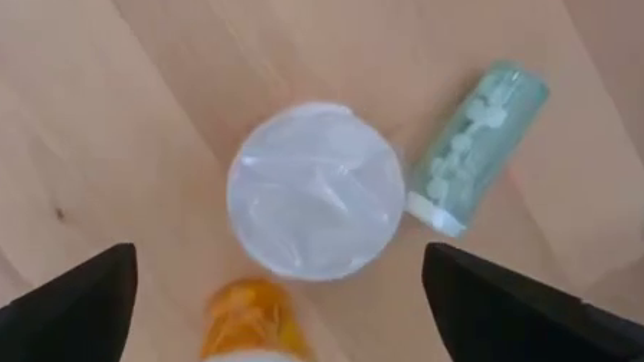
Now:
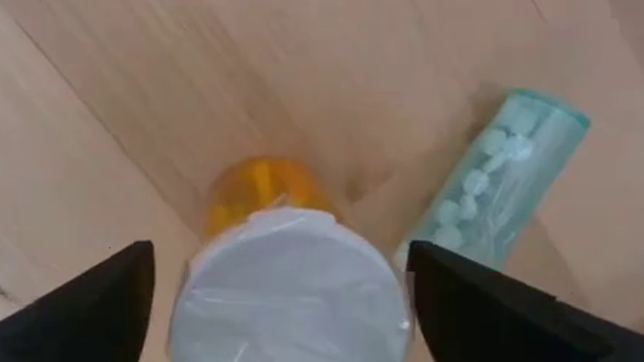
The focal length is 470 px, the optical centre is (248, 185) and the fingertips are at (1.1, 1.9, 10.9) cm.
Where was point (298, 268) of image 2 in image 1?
[325, 139]
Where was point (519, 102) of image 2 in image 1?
[495, 77]
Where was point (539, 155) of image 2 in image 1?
[510, 120]
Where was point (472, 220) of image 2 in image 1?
[456, 173]
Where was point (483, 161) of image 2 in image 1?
[466, 125]
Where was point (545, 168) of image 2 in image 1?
[513, 128]
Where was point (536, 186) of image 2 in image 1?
[506, 141]
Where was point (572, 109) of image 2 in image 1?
[536, 81]
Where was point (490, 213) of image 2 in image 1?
[471, 166]
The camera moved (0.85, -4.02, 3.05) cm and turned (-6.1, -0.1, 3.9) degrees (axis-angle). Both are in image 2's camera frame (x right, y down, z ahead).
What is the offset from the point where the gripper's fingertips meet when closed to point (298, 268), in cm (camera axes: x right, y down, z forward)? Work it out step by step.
Match in image 1: (325, 139)
Lens distortion: small
With the camera's turn undone = (325, 139) rotated by (6.1, 0.1, -3.9) degrees = (322, 82)
Parallax in y = 82 − 268 = -186 px
Pixels from centre = 82 − 185 = -103 px
Depth = (focal length × move down − pixels from centre × move ahead) ÷ parallax = (470 × (-4.02) − (-103) × 3.05) ÷ (-186) = (-1889.4 − (-314.15)) ÷ (-186) = -1575.25 ÷ (-186) = 8.5 cm
Right of the camera = (x − centre x) × depth ÷ focal length = (298 − 248) × 8.5 ÷ 470 = 0.9 cm
Down from the camera = (y − centre y) × depth ÷ focal length = (268 − 185) × 8.5 ÷ 470 = 1.5 cm
From the fingertips = (right, down, depth) − fingertips = (0.9, 1.5, 8.5) − (1.1, 1.9, 10.9) = (-0.2, -0.4, -2.4) cm
Between the fingers? maybe
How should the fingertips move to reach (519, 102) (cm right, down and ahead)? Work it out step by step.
Match in image 1: (495, 77)
Lens distortion: small
With the camera's turn undone = (495, 77) rotated by (6.1, 0.1, -3.9) degrees = (494, 5)
Parallax in y = 5 − 102 = -97 px
Pixels from centre = 5 − 185 = -180 px
Depth = (focal length × move down − pixels from centre × move ahead) ÷ parallax = (470 × (-4.02) − (-180) × 3.05) ÷ (-97) = (-1889.4 − (-549)) ÷ (-97) = -1340.4 ÷ (-97) = 13.8 cm
Right of the camera = (x − centre x) × depth ÷ focal length = (519 − 248) × 13.8 ÷ 470 = 8.0 cm
Down from the camera = (y − centre y) × depth ÷ focal length = (102 − 185) × 13.8 ÷ 470 = -2.4 cm
From the fingertips = (right, down, depth) − fingertips = (8.0, -2.4, 13.8) − (1.1, 1.9, 10.9) = (6.9, -4.3, 2.9) cm
Between the fingers? no
